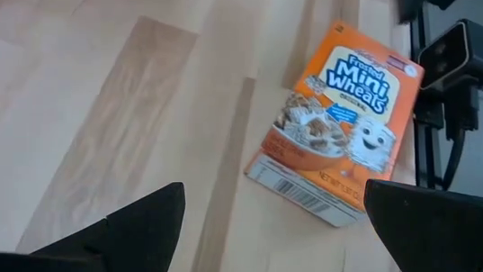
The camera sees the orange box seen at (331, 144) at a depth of 160 millimeters.
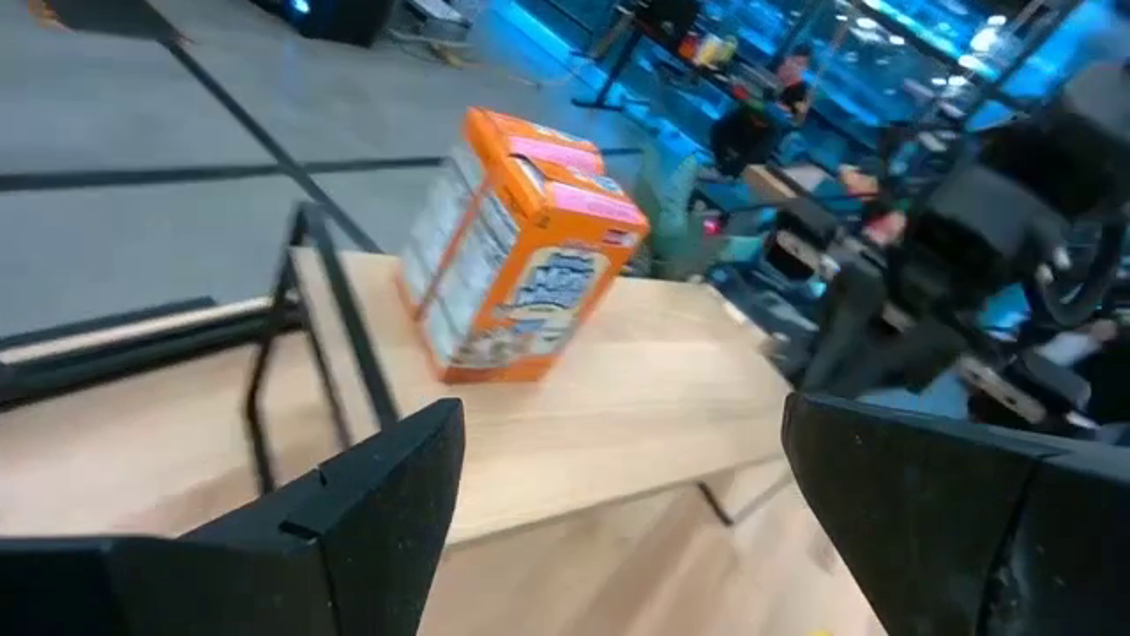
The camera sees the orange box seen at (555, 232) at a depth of 265 millimeters.
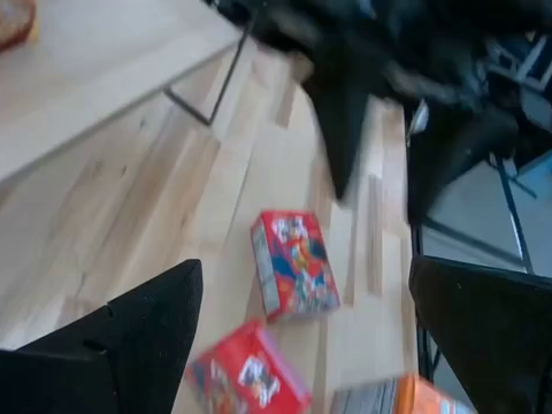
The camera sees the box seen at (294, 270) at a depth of 411 millimeters.
